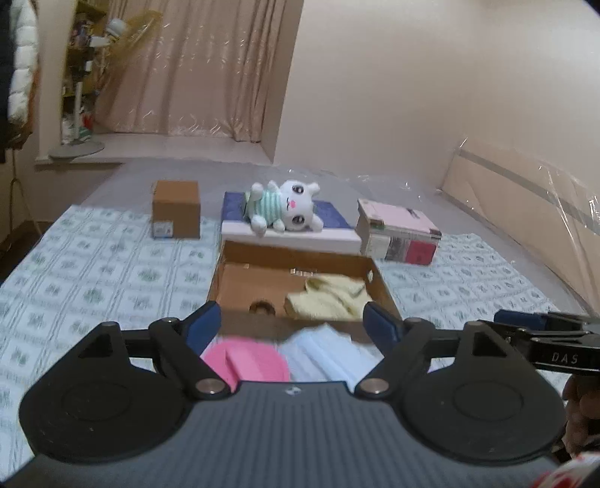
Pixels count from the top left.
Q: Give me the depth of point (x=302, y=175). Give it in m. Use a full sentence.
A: Along the camera's viewing axis, point (x=302, y=175) is 1.36 m out.
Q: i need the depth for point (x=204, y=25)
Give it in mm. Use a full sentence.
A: Relative to the camera, point (x=204, y=25) sits at a depth of 1562 mm.
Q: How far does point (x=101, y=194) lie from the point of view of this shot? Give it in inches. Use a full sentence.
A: From the viewpoint of this photo, point (x=101, y=194) is 31 in away.
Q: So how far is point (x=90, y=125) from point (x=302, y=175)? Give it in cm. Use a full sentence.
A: In the real scene, point (x=90, y=125) and point (x=302, y=175) are separated by 170 cm, point to point.
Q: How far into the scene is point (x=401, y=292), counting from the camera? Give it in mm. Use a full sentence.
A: In camera coordinates, point (x=401, y=292) has a depth of 632 mm.
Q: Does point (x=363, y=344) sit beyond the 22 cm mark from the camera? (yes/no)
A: yes
